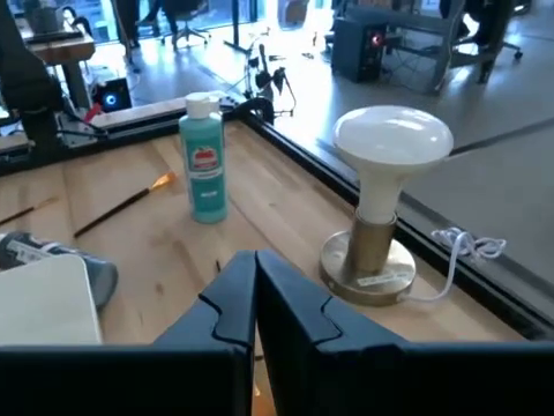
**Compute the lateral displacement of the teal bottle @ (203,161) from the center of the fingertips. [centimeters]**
3.7 cm left

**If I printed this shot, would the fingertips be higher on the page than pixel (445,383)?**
yes

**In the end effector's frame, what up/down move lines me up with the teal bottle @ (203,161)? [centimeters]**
5.1 cm down

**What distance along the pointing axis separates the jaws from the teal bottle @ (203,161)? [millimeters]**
333 mm

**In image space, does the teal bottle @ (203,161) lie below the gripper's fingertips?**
no

